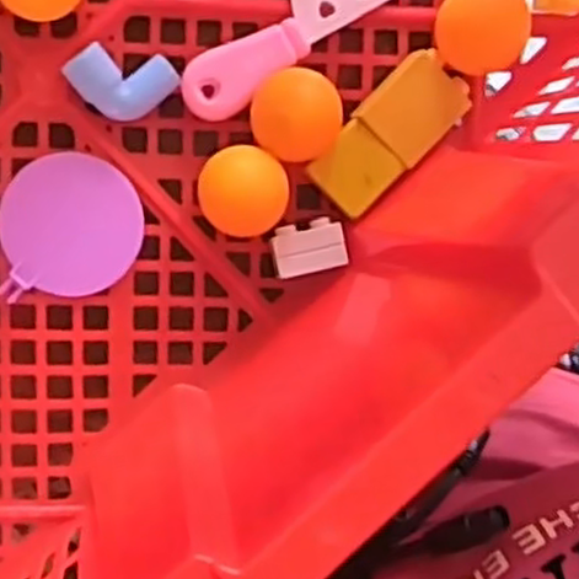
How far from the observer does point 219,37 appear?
390mm

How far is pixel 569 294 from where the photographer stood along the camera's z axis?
255 mm

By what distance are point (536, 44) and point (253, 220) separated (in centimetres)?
14.7

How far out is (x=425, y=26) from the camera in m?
0.39

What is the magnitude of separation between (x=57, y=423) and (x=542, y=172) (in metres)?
0.22

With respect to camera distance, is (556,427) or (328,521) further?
(556,427)

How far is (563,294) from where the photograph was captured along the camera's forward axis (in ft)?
0.83

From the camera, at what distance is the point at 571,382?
1.494 feet

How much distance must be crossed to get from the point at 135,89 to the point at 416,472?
204 millimetres

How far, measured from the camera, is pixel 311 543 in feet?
0.81

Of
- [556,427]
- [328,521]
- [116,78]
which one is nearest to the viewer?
[328,521]

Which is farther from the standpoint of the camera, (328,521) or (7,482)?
(7,482)

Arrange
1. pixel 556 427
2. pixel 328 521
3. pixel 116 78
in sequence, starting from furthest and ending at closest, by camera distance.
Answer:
pixel 556 427, pixel 116 78, pixel 328 521

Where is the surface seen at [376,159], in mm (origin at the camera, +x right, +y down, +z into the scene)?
(36, -54, 385)

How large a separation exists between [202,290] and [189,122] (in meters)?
0.07

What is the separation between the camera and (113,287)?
385 mm

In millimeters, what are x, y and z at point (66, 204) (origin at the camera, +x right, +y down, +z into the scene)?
(-91, -35, 375)

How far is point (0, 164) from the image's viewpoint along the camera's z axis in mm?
378

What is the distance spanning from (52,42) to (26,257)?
8.9cm

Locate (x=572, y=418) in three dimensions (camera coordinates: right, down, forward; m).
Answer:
(0.130, 0.060, 0.427)

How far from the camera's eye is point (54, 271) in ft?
1.24

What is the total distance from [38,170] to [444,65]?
17.2 centimetres
